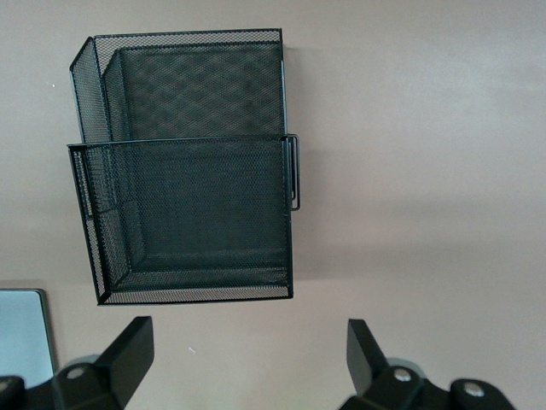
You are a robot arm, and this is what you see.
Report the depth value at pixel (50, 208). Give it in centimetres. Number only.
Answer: 53.8
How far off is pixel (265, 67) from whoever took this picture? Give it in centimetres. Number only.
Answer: 48.9
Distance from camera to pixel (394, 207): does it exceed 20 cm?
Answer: Yes.
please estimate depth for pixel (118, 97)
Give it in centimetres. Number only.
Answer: 48.5
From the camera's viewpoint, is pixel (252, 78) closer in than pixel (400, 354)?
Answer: Yes.
